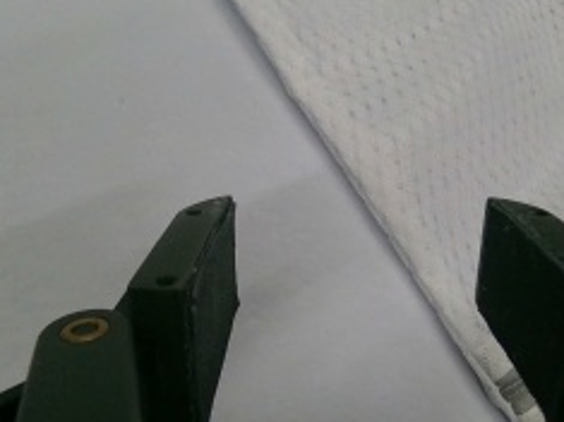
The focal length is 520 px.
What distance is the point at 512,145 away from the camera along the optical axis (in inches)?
7.20

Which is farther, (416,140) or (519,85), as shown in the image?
(519,85)

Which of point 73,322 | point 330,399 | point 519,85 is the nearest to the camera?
point 73,322

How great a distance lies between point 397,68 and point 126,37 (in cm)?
9.0

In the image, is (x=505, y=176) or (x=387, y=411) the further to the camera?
(x=505, y=176)

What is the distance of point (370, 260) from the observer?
15.4 cm

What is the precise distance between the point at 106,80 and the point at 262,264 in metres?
0.071

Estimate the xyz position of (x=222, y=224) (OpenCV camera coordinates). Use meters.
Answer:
(-0.011, 0.003, 0.098)

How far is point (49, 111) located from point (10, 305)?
5.5cm

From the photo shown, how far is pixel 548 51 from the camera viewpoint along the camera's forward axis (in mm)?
205

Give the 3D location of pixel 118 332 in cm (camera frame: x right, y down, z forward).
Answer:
(-2.2, 1.6, 7.0)

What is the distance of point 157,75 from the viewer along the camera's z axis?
0.162 m

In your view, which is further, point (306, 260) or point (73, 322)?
point (306, 260)

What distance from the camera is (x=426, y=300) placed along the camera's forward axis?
153mm

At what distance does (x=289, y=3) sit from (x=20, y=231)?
0.112m

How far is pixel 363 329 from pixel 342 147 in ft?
0.188

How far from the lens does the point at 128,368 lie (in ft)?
0.206

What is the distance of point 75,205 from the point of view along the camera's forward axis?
0.460ft

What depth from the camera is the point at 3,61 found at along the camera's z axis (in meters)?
0.152

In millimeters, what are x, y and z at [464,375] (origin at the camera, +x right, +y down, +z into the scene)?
(53, 48, 147)

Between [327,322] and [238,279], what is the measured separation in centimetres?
2.7

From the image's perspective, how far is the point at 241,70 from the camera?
0.169 meters

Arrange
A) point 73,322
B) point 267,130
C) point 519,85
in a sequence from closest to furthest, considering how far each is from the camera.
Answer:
1. point 73,322
2. point 267,130
3. point 519,85
